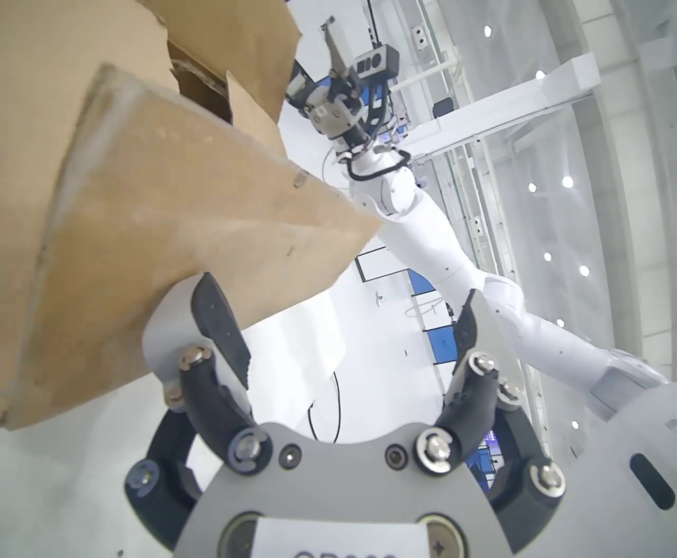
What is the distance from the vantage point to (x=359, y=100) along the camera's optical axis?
1.048 ft

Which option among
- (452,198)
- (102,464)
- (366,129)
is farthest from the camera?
(452,198)

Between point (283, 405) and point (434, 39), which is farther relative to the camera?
point (434, 39)

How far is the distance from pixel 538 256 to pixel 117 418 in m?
8.673

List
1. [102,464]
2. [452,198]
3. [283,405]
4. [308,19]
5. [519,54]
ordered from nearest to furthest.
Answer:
[102,464], [283,405], [308,19], [519,54], [452,198]

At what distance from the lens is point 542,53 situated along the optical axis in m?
4.583

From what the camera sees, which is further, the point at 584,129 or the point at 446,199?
the point at 446,199

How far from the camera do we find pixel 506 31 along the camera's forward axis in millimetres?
5029

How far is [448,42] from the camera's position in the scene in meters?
5.574

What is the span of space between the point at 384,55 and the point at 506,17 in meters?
7.832

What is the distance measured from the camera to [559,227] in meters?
5.826

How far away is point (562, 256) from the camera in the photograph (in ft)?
19.622

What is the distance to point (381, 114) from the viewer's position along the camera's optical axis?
1.208 ft

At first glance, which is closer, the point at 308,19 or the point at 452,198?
the point at 308,19

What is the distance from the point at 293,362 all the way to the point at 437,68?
7.663 metres

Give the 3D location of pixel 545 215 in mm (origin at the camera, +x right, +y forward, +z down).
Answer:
(5095, 6163, -1591)

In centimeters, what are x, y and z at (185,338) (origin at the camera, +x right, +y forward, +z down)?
(-5.0, 7.9, 1.9)

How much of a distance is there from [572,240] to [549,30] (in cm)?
435.0

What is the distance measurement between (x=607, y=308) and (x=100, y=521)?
299.94 inches

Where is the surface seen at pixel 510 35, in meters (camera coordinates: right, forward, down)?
(3.662, 5.010, -5.349)

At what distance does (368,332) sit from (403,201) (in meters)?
2.757

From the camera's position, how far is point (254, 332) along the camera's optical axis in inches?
17.22

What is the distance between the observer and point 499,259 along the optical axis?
7522 mm
